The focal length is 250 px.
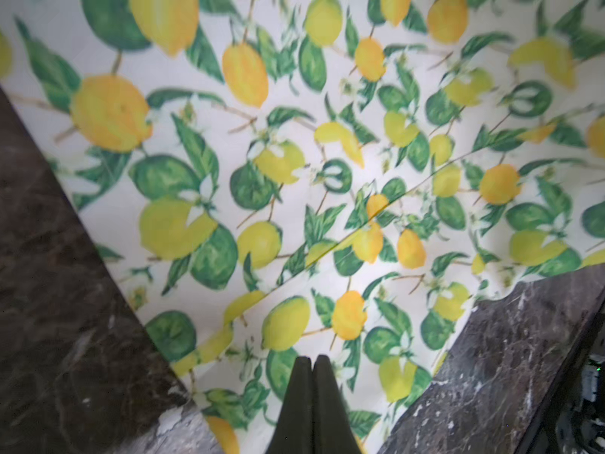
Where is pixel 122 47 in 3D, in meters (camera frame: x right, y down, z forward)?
(-0.062, -0.058, 0.091)

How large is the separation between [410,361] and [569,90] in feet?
0.512

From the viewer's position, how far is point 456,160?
6.49 inches

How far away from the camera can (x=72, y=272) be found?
3.67 inches

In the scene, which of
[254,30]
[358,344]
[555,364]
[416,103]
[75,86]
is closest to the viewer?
[75,86]

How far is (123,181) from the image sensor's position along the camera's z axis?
96 mm

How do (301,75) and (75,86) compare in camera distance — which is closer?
(75,86)

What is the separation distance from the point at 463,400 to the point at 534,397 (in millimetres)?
124

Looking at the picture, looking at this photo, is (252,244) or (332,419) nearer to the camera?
(332,419)

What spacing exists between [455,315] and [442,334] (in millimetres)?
15

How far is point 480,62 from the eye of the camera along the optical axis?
14.3 centimetres

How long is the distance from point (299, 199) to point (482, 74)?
0.129m

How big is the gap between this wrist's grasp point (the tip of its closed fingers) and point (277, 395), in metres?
0.032

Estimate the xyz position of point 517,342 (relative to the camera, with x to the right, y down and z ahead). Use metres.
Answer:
(0.204, 0.102, 0.234)

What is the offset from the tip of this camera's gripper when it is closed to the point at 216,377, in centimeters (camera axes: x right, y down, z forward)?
(-3.9, 0.8, 1.4)

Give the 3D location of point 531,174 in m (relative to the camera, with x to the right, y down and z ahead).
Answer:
(0.137, -0.029, 0.147)

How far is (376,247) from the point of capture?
143 mm

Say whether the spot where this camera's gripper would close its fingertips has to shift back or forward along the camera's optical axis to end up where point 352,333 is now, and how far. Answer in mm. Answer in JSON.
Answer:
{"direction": "forward", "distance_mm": 39}

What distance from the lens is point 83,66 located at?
0.086 metres

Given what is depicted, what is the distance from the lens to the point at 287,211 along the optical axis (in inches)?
4.76

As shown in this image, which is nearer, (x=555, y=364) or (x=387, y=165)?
(x=387, y=165)

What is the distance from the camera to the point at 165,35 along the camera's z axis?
0.096 metres

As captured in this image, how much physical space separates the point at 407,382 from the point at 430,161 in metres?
0.124

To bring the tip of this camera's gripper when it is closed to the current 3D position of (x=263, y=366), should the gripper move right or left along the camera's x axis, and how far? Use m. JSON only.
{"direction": "left", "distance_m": 0.020}

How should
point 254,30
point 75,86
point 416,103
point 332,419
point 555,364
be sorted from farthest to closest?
point 555,364
point 416,103
point 254,30
point 75,86
point 332,419

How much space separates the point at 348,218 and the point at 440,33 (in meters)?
0.118

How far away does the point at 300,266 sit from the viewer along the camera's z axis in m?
0.123
